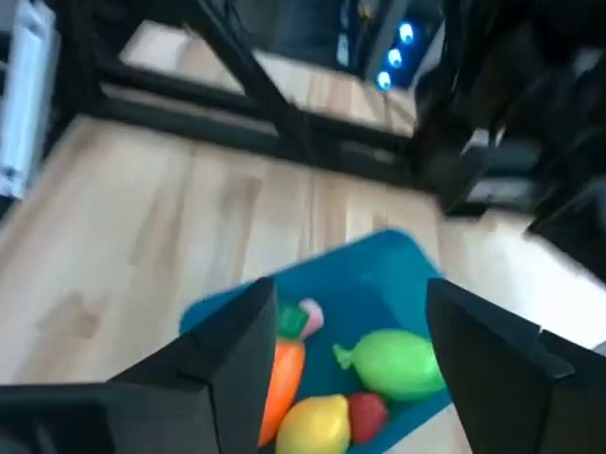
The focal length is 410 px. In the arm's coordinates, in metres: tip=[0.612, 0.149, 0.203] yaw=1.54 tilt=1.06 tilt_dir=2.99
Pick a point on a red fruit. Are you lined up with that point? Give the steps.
Red fruit: at (366, 404)
Going straight down, the gripper lands at: (278, 435)
Offset right in the picture ≈ 0.057 m
Offset up in the picture ≈ 0.023 m
Picture right, in the arm's axes = (cos(yaw), sin(yaw)) = (cos(1.54), sin(1.54)) = (0.031, 1.000)
Picture up, in the arm's axes = (-sin(yaw), cos(yaw)) = (-1.000, 0.031)
Move = offset right · picture right + offset up · picture up = 0.057 · (0.031, 1.000) + 0.023 · (-1.000, 0.031) = (-0.021, 0.058) m
New position = tip + move = (0.612, 0.149) + (-0.021, 0.058) = (0.591, 0.207) m
Distance to move = √((-0.021)² + 0.058²) = 0.062 m
Lined up (within 0.02 m)? 0.062 ≥ 0.02, so no
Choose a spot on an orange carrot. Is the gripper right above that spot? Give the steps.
Orange carrot: at (291, 352)
Going straight down, the gripper lands at: (278, 435)
Offset right in the picture ≈ 0.005 m
Offset up in the picture ≈ 0.048 m
Picture right, in the arm's axes = (cos(yaw), sin(yaw)) = (cos(1.54), sin(1.54)) = (0.031, 1.000)
Picture up, in the arm's axes = (-sin(yaw), cos(yaw)) = (-1.000, 0.031)
Move = offset right · picture right + offset up · picture up = 0.005 · (0.031, 1.000) + 0.048 · (-1.000, 0.031) = (-0.048, 0.006) m
New position = tip + move = (0.612, 0.149) + (-0.048, 0.006) = (0.564, 0.155) m
Distance to move = √((-0.048)² + 0.006²) = 0.048 m
Lined up (within 0.02 m)? 0.048 ≥ 0.02, so no
